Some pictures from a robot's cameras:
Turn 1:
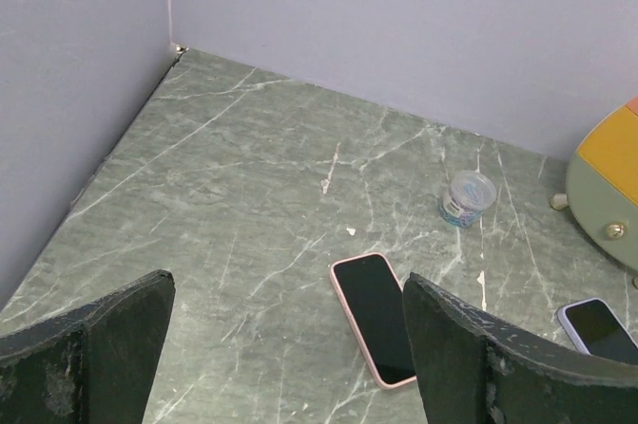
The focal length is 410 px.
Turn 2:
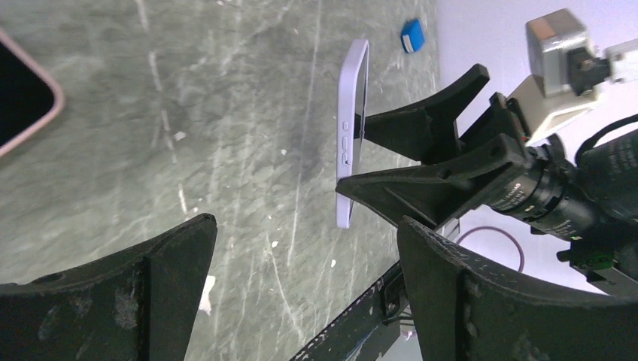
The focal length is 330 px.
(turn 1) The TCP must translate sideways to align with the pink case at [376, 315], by 85 millimetres right.
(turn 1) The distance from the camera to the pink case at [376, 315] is 454 millimetres.
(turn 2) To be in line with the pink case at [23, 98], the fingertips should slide 153 millimetres left.
